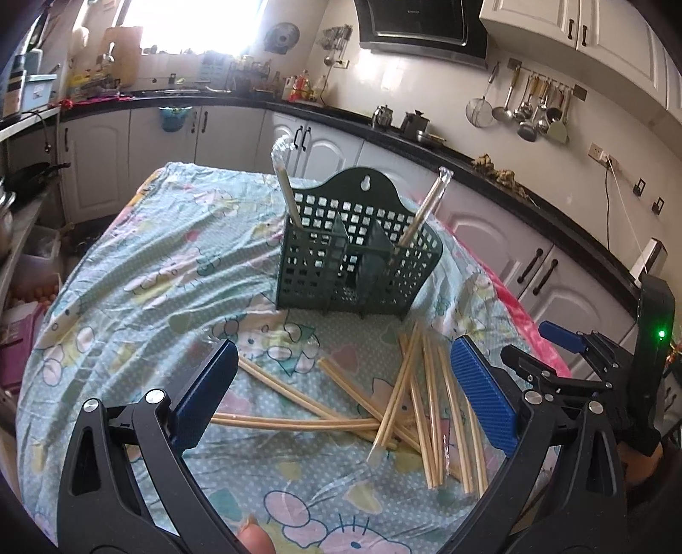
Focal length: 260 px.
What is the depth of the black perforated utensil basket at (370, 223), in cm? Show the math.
True size ≈ 17.5 cm
Edges: (355, 312), (368, 168)
Size in the image = sqrt((368 - 355)^2 + (312 - 168)^2) = 145 px
Depth = focal length * true size / size in the image = 260 * 17.5 / 145 = 31.4 cm
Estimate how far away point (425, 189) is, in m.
0.82
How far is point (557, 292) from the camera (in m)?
0.57
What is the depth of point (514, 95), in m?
0.85
